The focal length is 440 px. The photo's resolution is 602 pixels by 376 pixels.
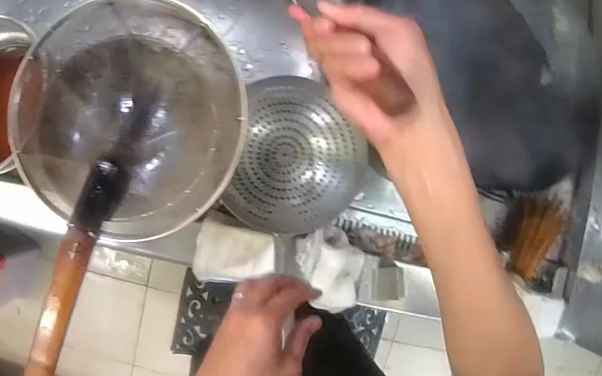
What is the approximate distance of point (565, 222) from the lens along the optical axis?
0.831 m

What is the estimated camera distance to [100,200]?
1.602ft

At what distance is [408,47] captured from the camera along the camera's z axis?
0.297m

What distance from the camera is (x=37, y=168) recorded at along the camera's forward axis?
485mm

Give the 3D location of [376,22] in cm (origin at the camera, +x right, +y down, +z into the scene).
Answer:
(5.8, -12.4, 30.6)

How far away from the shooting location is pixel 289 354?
0.365m

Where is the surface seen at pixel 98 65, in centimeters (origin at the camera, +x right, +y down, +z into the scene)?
(-24.5, -15.9, 48.7)

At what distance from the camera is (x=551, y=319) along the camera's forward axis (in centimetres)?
75.7

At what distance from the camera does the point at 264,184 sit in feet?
2.312

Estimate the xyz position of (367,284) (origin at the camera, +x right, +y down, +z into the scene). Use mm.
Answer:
(109, 154, 694)

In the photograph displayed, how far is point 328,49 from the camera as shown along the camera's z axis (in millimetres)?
308

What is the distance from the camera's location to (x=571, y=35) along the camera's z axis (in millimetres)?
670
